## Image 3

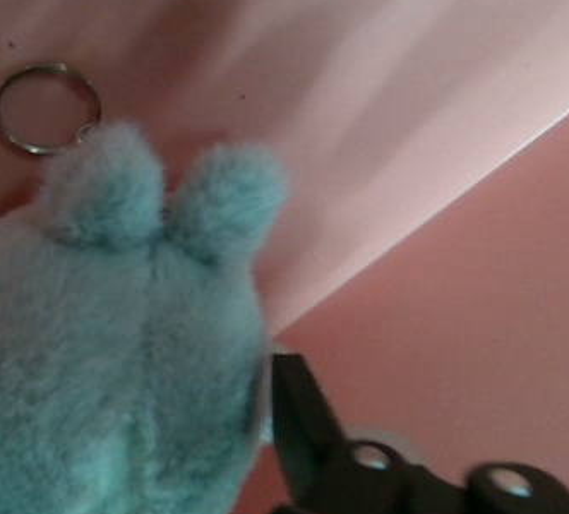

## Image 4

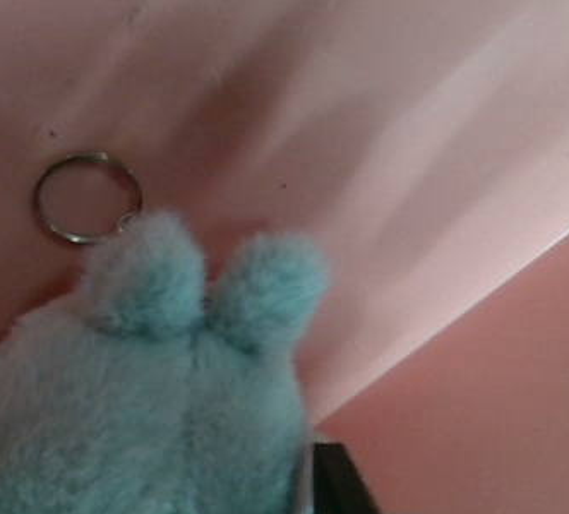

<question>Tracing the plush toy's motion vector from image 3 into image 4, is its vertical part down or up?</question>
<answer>down</answer>
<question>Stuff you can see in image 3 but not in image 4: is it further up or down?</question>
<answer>down</answer>
